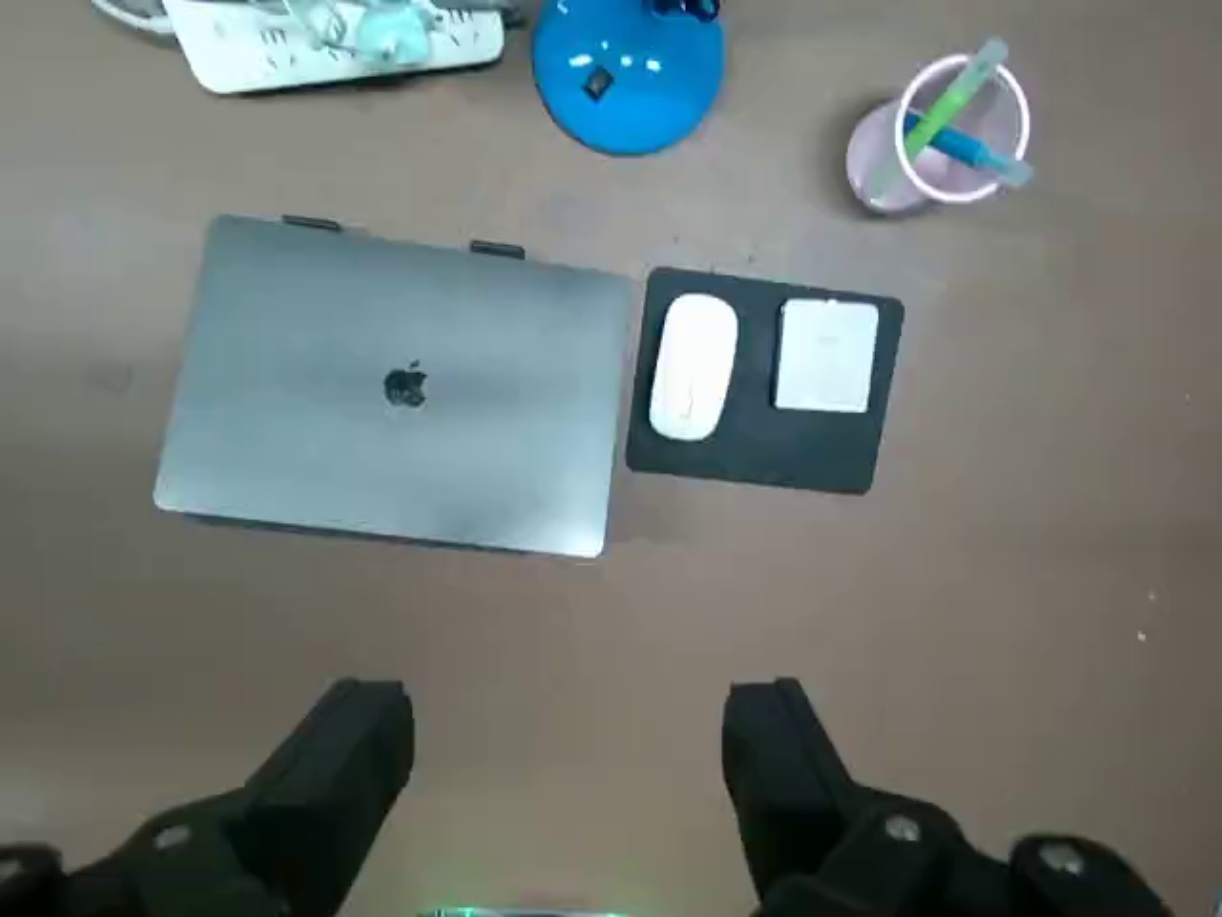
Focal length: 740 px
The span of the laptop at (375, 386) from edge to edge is 20.7 cm.
